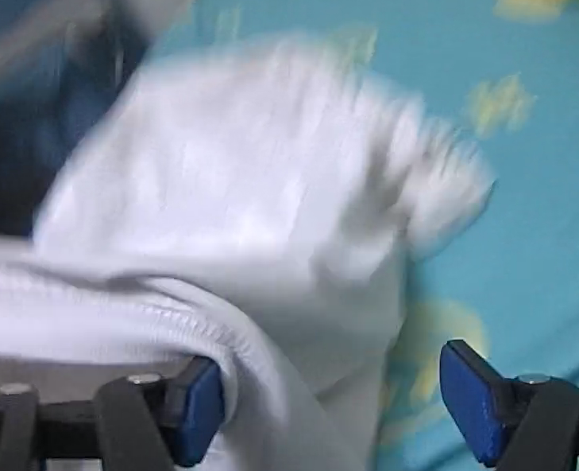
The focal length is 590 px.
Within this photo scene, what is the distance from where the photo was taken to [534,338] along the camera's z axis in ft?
0.790

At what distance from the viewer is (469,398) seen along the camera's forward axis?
0.353 ft

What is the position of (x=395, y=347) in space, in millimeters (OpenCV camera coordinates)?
(49, 52, 269)

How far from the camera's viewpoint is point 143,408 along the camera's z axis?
3.48 inches

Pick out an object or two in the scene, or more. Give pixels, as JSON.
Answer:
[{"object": "garment", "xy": [240, 229]}]

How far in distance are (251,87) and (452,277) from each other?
0.174 metres

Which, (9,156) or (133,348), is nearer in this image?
(133,348)

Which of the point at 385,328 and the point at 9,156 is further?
the point at 9,156

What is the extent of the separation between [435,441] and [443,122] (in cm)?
24.5

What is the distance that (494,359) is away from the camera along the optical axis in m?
0.243

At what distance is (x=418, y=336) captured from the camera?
271 millimetres

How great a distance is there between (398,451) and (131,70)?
1.003 m

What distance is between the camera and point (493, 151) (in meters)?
0.356

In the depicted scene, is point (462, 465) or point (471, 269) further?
point (471, 269)

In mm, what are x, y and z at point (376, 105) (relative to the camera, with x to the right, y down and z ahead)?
(52, -78, 348)

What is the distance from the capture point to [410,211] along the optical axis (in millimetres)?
311

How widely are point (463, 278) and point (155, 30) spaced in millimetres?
1198

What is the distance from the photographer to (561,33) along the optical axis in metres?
0.452
